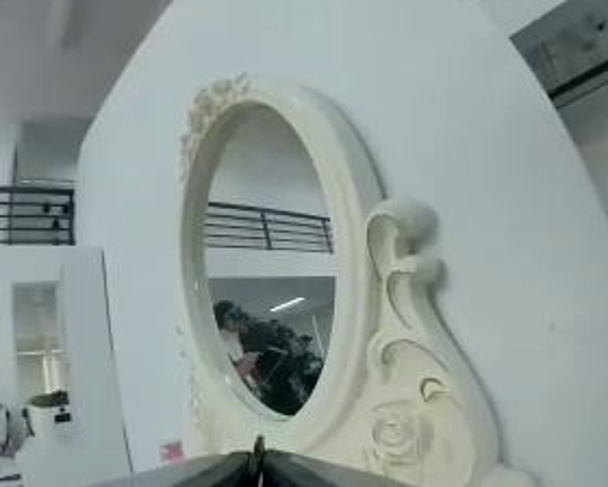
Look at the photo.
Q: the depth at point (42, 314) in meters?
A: ~3.1 metres.
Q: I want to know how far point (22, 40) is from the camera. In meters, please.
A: ~3.5 metres.
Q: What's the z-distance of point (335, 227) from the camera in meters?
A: ~0.4 metres.
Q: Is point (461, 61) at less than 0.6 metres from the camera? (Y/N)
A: Y.
